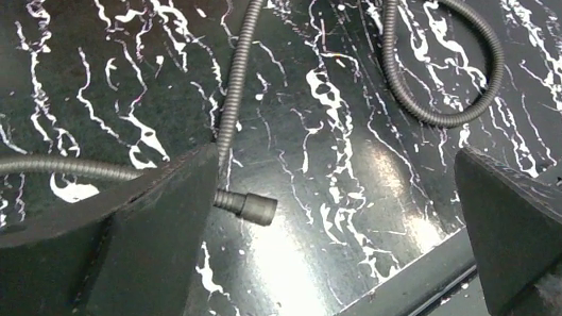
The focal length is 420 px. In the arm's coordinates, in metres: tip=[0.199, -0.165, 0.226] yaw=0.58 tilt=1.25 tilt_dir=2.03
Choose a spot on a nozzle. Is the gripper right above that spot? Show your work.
Nozzle: pixel (253, 208)
Where the gripper would land: (249, 208)
Offset right in the image ~ 0.004 m
Offset up in the image ~ 0.000 m
Image right, in the arm's axes = (cos(yaw), sin(yaw)) = (cos(0.58), sin(0.58)) = (0.836, 0.548)
Image up, in the arm's axes = (-sin(yaw), cos(yaw)) = (-0.548, 0.836)
Move = offset right * image right + offset up * image up = 0.004 * (0.836, 0.548) + 0.000 * (-0.548, 0.836) = (0.003, 0.002) m
New position = tip + move = (0.199, -0.165) + (0.003, 0.002) = (0.202, -0.163) m
Distance to move = sqrt(0.003**2 + 0.002**2) = 0.004 m
Lined up (within 0.02 m)? 0.004 < 0.02, so yes
